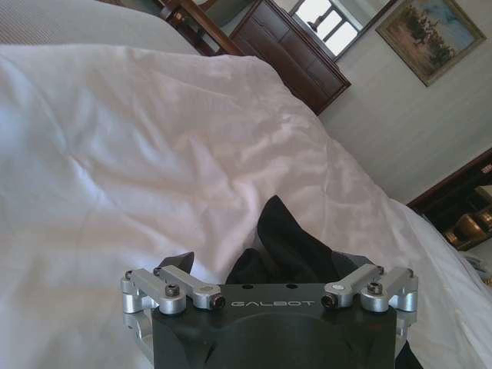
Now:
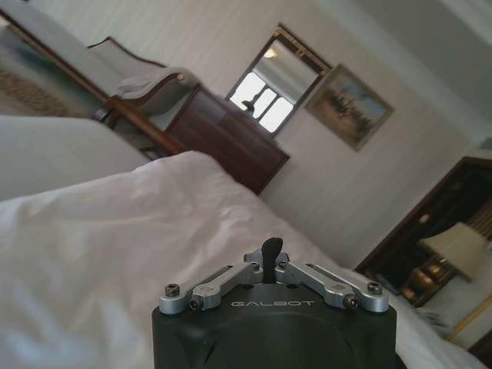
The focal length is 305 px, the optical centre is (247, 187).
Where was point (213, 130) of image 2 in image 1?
[272, 47]
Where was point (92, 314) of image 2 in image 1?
[185, 148]
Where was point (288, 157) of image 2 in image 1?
[349, 84]
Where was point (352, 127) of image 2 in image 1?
[427, 57]
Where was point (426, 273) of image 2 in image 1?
[476, 221]
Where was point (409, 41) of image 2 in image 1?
out of view
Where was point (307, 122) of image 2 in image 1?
[375, 47]
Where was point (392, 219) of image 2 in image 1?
[450, 165]
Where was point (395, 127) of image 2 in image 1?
[481, 61]
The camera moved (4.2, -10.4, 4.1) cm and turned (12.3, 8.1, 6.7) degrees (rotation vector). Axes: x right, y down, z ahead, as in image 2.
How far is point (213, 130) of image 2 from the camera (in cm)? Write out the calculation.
Same point in image 1: (272, 47)
Lens distortion: small
With the camera's turn undone = (272, 47) rotated by (-12.3, -8.1, -6.7) degrees = (217, 121)
Parallax in y = 121 - 130 = -9 px, too small to triangulate
Estimated depth ≈ 288.8 cm
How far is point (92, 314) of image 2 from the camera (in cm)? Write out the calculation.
Same point in image 1: (185, 148)
Lens distortion: small
With the camera's turn undone = (185, 148) rotated by (-12.3, -8.1, -6.7) degrees = (138, 224)
Parallax in y = 224 - 314 = -90 px
Pixels from centre = 224 - 187 = 37 px
Depth = (focal length · move down - pixels from centre · move ahead) / parallax = (305 · (-10.4) - 37 · 4.1) / (-90) = (-3172 - 151.7) / (-90) = -3323.7 / (-90) = 36.9 cm
